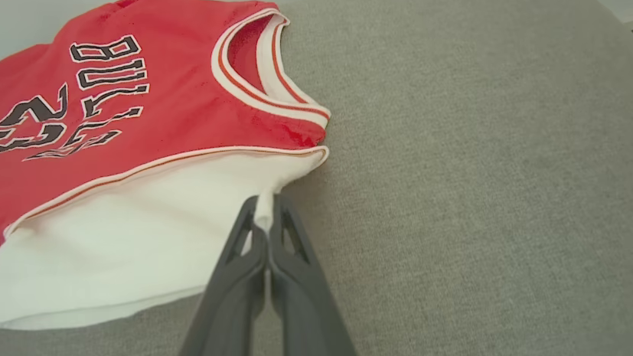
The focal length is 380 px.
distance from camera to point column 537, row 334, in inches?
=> roughly 7.7 inches
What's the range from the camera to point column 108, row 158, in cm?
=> roughly 24.7 centimetres
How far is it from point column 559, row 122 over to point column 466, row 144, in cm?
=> roughly 6.4 centimetres
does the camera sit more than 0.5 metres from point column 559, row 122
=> no
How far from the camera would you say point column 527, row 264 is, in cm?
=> roughly 21.2 centimetres
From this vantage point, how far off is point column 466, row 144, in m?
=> roughly 0.254 metres
